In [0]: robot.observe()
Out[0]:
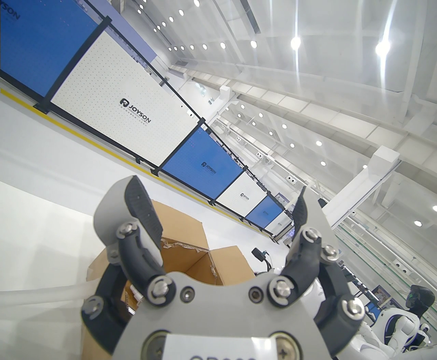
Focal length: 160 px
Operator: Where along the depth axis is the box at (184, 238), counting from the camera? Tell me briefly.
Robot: Close to 0.51 m.
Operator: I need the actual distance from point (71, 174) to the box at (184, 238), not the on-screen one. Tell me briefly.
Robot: The distance is about 1.51 m.
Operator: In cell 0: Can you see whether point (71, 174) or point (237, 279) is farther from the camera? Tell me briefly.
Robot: Point (71, 174) is the farther one.
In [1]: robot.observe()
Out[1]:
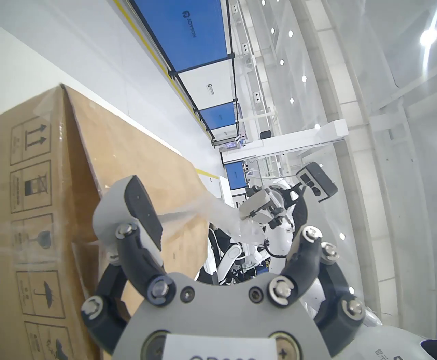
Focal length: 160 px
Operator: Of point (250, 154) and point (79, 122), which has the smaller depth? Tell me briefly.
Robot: Point (79, 122) is in front.
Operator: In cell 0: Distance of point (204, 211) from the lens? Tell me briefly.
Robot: Point (204, 211) sits about 3.17 m away.
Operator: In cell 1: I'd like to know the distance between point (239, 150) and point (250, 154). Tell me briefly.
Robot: Around 0.56 m, point to point.
